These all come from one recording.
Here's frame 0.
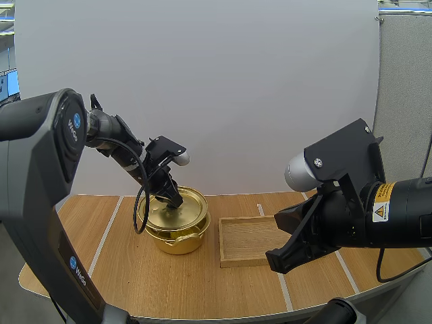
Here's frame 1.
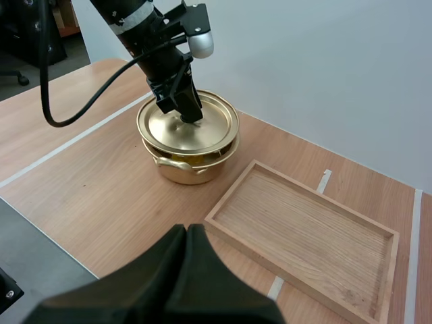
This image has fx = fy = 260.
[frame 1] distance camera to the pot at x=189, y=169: 385 millimeters.
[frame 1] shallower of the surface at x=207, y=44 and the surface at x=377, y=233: The surface at x=207, y=44.
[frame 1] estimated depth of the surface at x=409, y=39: 375 millimeters.
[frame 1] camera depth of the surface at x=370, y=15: 382 millimeters.
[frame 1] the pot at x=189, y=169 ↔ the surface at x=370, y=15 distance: 351 millimeters.
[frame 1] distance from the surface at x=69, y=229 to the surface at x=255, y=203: 286 millimeters.
